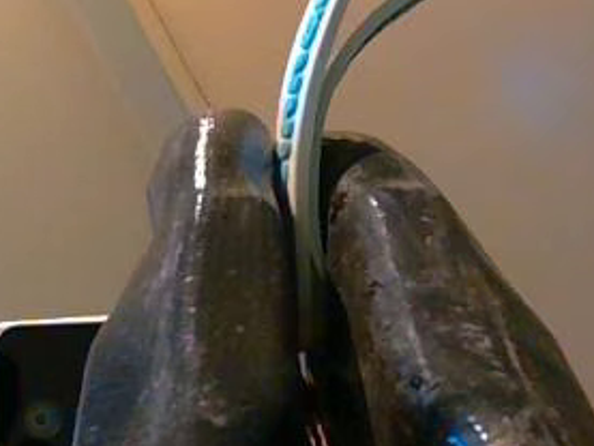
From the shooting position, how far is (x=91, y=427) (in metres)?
0.063

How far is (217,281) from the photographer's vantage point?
6.6cm

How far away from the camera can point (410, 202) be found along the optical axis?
7.4 cm

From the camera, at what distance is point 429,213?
0.074m

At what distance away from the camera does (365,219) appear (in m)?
0.074

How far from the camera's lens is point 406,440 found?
63mm

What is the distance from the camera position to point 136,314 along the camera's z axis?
6.7 centimetres

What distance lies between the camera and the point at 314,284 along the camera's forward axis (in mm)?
78

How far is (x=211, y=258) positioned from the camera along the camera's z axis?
0.068m
